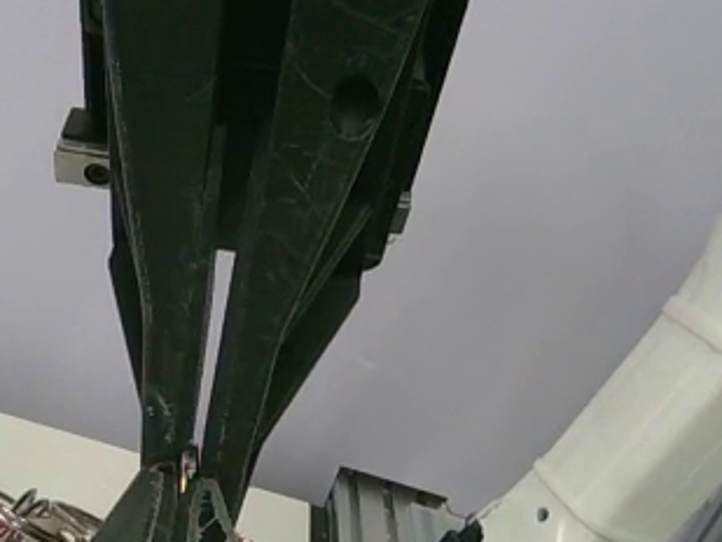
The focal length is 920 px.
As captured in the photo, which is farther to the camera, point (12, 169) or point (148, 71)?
point (12, 169)

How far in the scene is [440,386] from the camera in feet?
2.41

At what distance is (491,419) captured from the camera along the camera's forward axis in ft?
2.45

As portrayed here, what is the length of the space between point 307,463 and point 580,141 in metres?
0.32

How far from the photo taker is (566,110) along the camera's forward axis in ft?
2.20

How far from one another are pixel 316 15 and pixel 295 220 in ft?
0.10

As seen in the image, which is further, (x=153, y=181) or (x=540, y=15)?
(x=540, y=15)

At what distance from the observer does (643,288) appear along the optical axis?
0.72 meters

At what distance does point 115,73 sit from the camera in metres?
0.14

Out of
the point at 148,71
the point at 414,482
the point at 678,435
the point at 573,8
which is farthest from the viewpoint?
the point at 414,482

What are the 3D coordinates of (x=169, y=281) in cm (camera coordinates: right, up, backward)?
(-3.1, -0.2, -14.9)

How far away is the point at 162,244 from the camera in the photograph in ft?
0.49

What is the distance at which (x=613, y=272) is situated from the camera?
71.1 cm

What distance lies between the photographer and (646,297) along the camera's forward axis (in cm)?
71.9

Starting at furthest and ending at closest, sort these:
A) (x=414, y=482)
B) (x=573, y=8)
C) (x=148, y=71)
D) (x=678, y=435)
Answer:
(x=414, y=482)
(x=573, y=8)
(x=678, y=435)
(x=148, y=71)

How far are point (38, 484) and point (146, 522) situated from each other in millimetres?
533

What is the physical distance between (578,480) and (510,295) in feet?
1.03

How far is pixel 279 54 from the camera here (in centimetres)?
15.7

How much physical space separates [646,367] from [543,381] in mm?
333

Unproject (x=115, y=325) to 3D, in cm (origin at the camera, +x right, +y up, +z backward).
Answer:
(-19.2, -4.2, -70.3)

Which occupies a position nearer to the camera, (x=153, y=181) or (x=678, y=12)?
(x=153, y=181)

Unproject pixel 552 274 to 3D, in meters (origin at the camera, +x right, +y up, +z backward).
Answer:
(0.137, -0.005, -0.709)
